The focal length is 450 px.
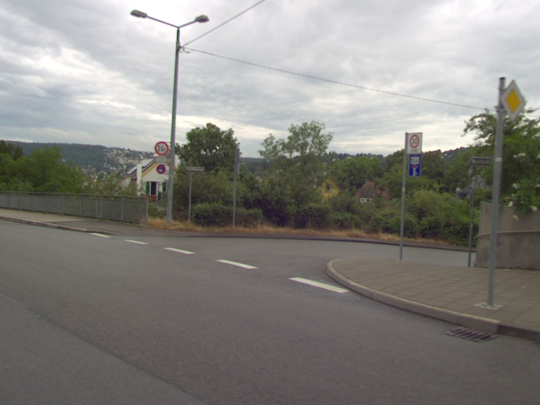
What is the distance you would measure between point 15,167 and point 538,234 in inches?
1915

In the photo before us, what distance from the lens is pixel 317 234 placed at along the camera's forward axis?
72.1ft

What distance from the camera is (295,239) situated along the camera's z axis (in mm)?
19976

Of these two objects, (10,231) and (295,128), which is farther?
(295,128)

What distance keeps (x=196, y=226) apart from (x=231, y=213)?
68.5 inches

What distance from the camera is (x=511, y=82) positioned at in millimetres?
5720

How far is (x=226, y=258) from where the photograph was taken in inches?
447

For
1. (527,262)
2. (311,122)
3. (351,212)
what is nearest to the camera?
(527,262)

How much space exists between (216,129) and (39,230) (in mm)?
30201

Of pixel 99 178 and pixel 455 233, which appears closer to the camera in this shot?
pixel 455 233

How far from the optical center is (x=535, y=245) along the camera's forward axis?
9188 mm

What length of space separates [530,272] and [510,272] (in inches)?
16.3

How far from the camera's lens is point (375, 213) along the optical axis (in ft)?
78.7

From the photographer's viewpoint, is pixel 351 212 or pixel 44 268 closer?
pixel 44 268

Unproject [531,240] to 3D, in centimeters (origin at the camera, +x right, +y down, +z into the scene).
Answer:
(546, 77, 918)

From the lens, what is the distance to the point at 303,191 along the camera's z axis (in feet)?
78.5

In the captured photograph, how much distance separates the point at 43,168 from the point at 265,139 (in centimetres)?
2314

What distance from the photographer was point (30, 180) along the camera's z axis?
47.7 meters

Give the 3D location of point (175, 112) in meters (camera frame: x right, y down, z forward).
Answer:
(-3.97, -3.71, 19.34)

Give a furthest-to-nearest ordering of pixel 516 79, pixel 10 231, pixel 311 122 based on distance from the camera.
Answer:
pixel 311 122
pixel 10 231
pixel 516 79

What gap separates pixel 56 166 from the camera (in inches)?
1907

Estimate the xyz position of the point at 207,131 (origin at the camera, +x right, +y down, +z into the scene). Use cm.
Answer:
(-609, -676, 4459)

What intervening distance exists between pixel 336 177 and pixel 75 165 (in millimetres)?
28669
